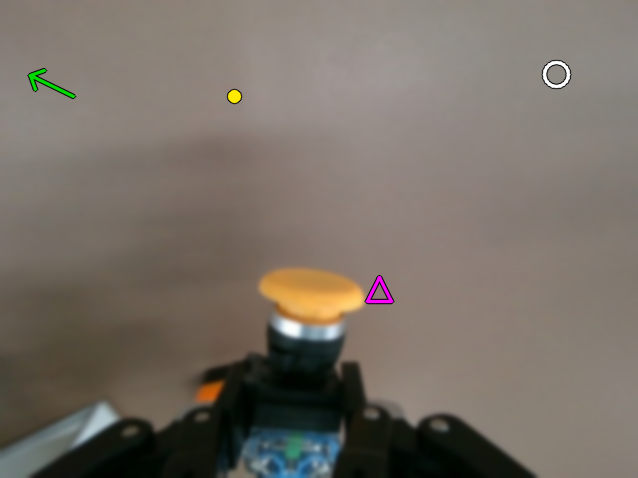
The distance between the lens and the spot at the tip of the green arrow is 15 inches.
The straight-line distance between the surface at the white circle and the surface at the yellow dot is 13 inches.
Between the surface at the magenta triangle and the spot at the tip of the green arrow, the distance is 17 inches.
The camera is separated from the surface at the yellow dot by 15 inches.
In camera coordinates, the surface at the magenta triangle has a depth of 19 inches.
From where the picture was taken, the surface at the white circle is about 16 inches away.
